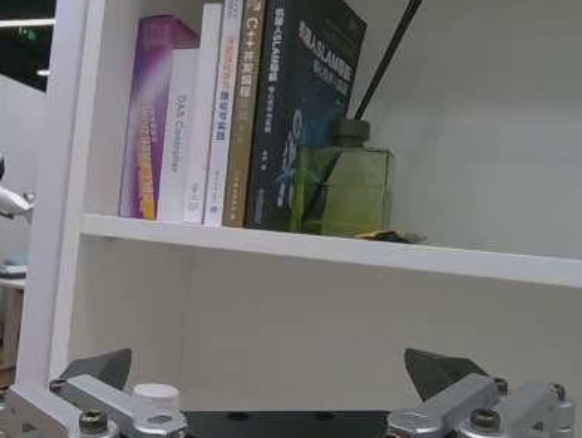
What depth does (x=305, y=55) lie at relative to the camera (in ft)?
1.848

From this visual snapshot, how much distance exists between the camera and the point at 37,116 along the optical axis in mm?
4585

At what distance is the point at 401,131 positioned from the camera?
2.204 feet

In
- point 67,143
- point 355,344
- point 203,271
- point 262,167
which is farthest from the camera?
point 67,143

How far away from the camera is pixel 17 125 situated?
14.538ft

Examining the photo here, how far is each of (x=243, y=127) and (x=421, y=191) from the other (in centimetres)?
23.7

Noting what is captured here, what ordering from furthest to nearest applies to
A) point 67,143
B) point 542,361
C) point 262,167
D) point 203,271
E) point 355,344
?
1. point 67,143
2. point 203,271
3. point 355,344
4. point 542,361
5. point 262,167

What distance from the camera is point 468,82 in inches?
25.83

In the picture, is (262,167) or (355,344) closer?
(262,167)

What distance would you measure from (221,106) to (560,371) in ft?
1.419

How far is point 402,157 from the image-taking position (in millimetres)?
671

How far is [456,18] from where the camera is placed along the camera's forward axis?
66.3 cm

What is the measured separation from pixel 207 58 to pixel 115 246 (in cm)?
20.1

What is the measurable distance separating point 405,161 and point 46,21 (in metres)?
6.526

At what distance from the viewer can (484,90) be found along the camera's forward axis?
651 millimetres

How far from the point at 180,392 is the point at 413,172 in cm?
38.7

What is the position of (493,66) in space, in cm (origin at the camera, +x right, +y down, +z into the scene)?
(21.6, -16.4, 65.0)

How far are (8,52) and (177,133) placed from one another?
6758 millimetres

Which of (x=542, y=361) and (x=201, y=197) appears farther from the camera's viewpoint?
(x=542, y=361)

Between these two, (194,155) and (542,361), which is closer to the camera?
(194,155)

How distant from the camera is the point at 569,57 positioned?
632 millimetres

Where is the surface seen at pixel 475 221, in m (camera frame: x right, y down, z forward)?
(0.196, 0.002, 0.645)

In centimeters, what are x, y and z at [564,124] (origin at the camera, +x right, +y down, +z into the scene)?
(28.0, -9.7, 62.8)
